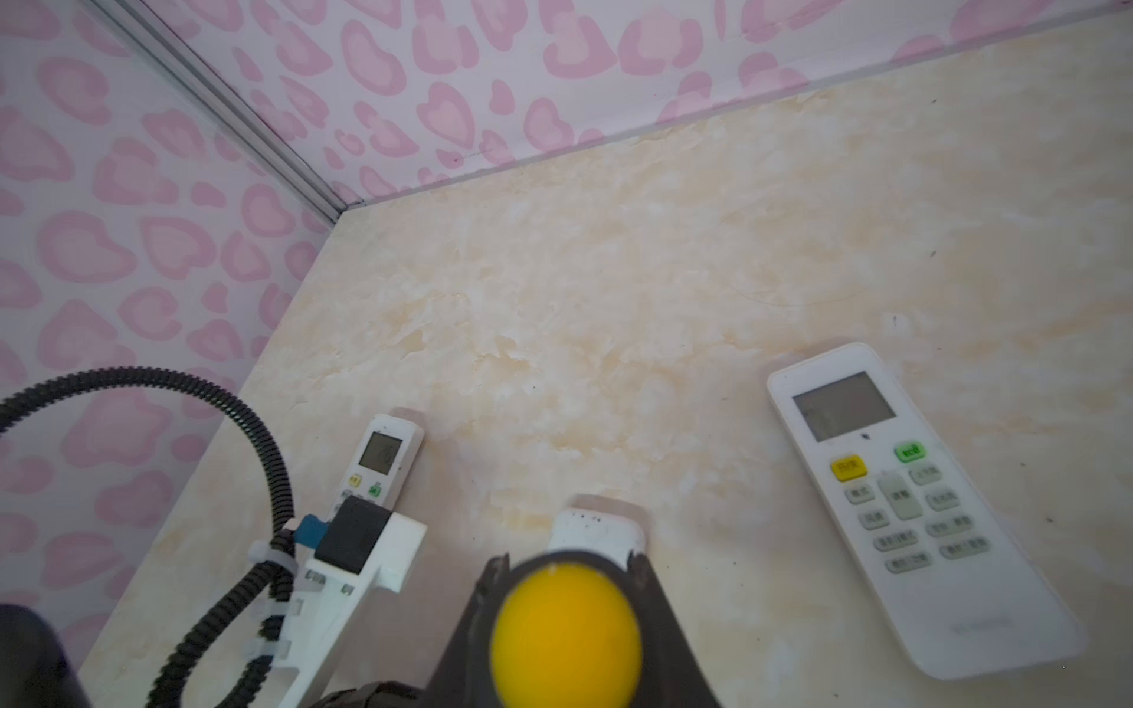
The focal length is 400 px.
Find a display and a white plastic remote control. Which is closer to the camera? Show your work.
Display: pixel (844, 406), depth ≈ 20.1 cm
White plastic remote control: pixel (977, 615), depth ≈ 15.1 cm
Compare the depths: 15.1 < 20.1
Closer to the camera: white plastic remote control
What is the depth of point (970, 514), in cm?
16.4
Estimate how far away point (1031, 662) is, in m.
0.14
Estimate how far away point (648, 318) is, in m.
0.29
